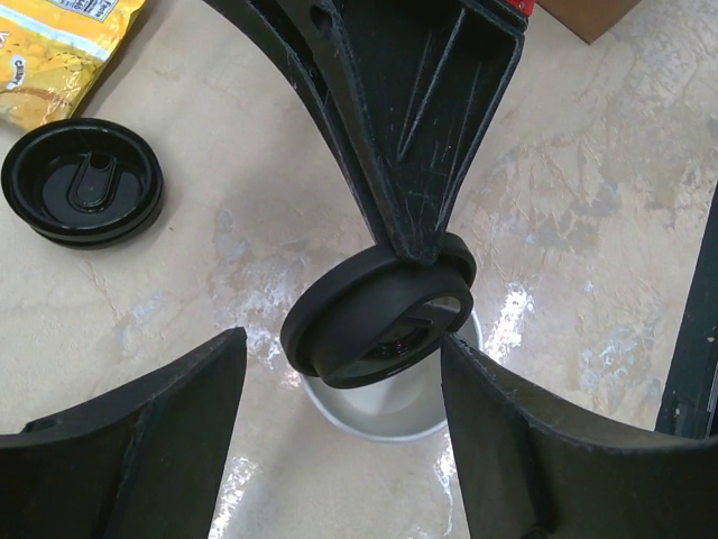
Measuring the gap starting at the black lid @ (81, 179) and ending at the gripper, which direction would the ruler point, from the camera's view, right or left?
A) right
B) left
A
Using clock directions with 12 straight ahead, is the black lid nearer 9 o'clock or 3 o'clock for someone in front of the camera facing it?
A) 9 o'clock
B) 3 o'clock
B
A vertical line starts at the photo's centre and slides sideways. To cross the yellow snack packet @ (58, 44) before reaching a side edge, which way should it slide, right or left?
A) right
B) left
B
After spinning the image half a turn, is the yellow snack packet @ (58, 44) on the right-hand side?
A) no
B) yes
B
